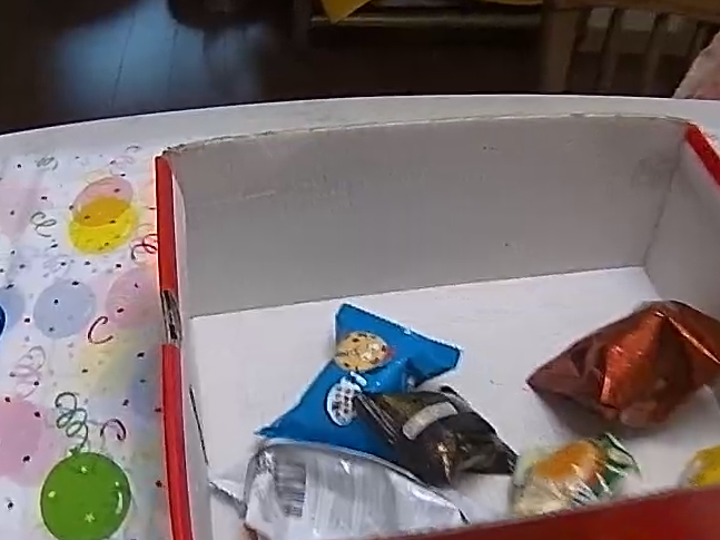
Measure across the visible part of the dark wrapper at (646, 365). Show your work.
True span: about 5.2 cm
Edge pixels: (617, 322), (676, 408)
Span in the image = sqrt((676 - 617)^2 + (408 - 322)^2) = 104 px
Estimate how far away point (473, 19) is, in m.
2.10
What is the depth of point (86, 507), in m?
0.35
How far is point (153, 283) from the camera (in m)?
0.45
